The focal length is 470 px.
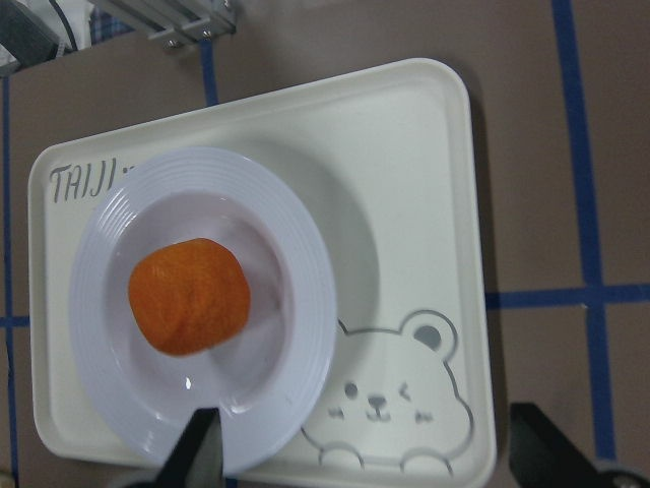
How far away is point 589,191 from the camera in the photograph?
0.259 m

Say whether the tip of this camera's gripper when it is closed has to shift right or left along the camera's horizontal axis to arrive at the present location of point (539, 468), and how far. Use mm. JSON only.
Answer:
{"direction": "right", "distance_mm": 44}

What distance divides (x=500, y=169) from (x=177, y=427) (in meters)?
0.287

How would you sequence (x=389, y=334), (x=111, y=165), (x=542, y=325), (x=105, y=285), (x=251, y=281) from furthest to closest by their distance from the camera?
(x=111, y=165) → (x=105, y=285) → (x=251, y=281) → (x=389, y=334) → (x=542, y=325)

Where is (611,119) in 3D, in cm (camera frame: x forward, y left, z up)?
(25.6, -15.5, 6.8)

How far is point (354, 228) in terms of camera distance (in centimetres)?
31.1

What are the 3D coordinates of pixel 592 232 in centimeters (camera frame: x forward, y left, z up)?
(25.8, -14.5, 0.6)

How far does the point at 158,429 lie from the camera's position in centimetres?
35.3

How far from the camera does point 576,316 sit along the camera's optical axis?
0.260 m

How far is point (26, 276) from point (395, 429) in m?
0.361

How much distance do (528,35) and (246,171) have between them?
0.192 meters

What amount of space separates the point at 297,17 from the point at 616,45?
20.3 centimetres

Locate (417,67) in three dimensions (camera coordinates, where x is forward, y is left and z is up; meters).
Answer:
(0.295, -0.057, 0.110)

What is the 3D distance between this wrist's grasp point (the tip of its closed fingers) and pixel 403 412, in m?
0.145

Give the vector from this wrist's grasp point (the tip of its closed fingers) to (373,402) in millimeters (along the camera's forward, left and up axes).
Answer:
(141, -18, -43)

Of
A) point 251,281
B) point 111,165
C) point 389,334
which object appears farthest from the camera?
point 111,165

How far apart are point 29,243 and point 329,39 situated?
318mm

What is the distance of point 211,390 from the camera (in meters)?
0.349

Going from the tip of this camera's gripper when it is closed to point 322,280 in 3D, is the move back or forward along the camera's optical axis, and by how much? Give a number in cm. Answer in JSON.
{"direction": "forward", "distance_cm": 13.0}

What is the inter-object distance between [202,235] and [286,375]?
11.9cm

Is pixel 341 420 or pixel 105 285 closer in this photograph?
pixel 341 420

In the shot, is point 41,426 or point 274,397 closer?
point 274,397

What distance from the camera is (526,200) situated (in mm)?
271

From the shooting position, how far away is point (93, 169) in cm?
40.3

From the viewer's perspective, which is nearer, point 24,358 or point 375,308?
point 375,308

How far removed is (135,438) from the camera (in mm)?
353

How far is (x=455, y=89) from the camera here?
0.937 feet
